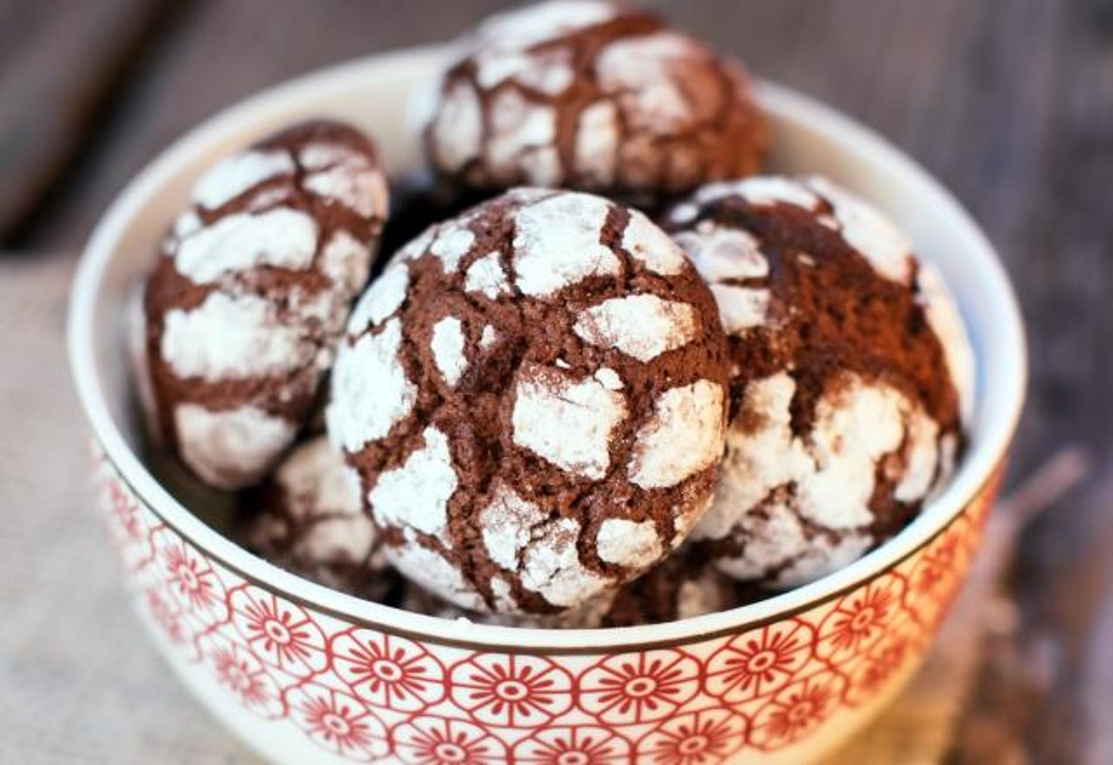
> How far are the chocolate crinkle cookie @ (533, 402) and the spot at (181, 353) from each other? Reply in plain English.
The vector from the chocolate crinkle cookie @ (533, 402) to the spot at (181, 353) has a length of 2.2 inches.
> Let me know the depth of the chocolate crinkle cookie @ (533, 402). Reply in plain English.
The chocolate crinkle cookie @ (533, 402) appears at a camera distance of 9.1 inches.
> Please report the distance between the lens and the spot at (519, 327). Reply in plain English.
The camera sees the spot at (519, 327) at a depth of 9.2 inches.
